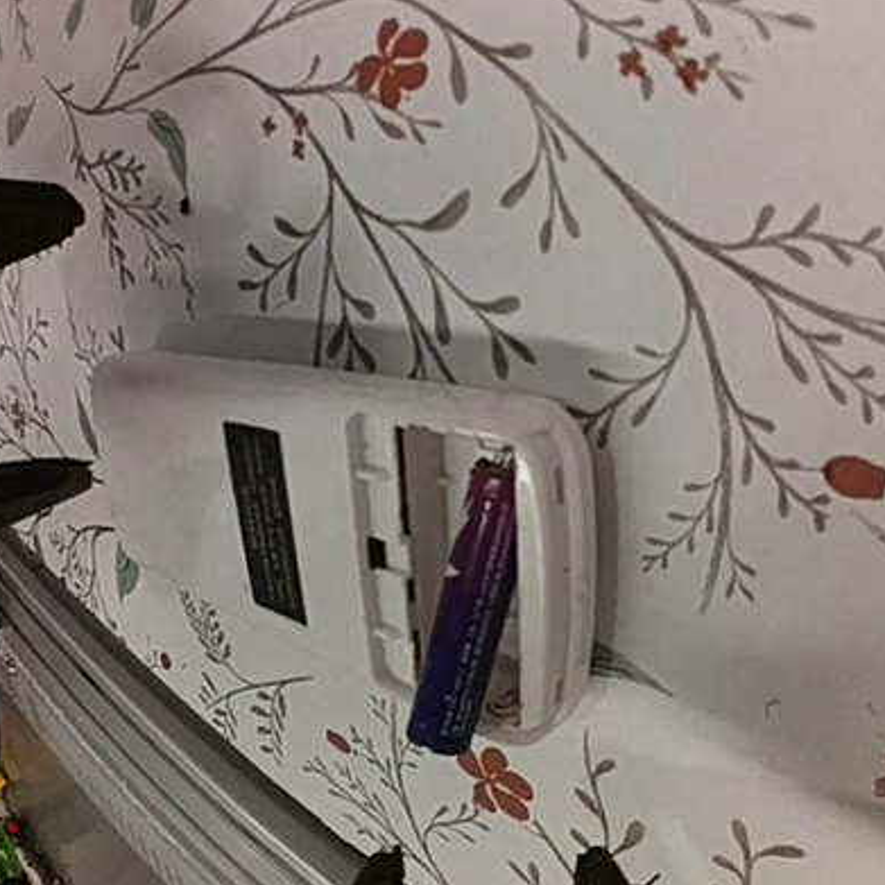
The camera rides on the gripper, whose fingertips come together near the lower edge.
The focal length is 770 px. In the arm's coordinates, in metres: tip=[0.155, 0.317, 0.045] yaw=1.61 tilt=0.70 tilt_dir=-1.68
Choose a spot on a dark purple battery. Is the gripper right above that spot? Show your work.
Dark purple battery: at (476, 596)
Where the gripper would land: (630, 742)
Gap right in the image ≈ -0.016 m
Gap up in the image ≈ 0.030 m
Image right, in the arm's axes = (cos(yaw), sin(yaw)) = (cos(1.61), sin(1.61)) = (-0.039, 0.999)
Image up, in the arm's axes = (-sin(yaw), cos(yaw)) = (-0.999, -0.039)
Move = gap right × image right + gap up × image up = -0.016 × (-0.039, 0.999) + 0.030 × (-0.999, -0.039) = (-0.029, -0.017) m
Target = tip + move = (0.155, 0.317) + (-0.029, -0.017) = (0.126, 0.300) m
Length of the move = √((-0.029)² + (-0.017)²) = 0.034 m
Lined up (within 0.02 m)? 0.034 ≥ 0.02, so no
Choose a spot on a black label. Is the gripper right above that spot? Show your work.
Black label: at (254, 449)
Where the gripper would land: (630, 742)
Gap right in the image ≈ -0.064 m
Gap up in the image ≈ 0.044 m
Image right, in the arm's axes = (cos(yaw), sin(yaw)) = (cos(1.61), sin(1.61)) = (-0.039, 0.999)
Image up, in the arm's axes = (-sin(yaw), cos(yaw)) = (-0.999, -0.039)
Move = gap right × image right + gap up × image up = -0.064 × (-0.039, 0.999) + 0.044 × (-0.999, -0.039) = (-0.041, -0.066) m
Target = tip + move = (0.155, 0.317) + (-0.041, -0.066) = (0.114, 0.251) m
Length of the move = √((-0.041)² + (-0.066)²) = 0.078 m
Lined up (within 0.02 m)? 0.078 ≥ 0.02, so no
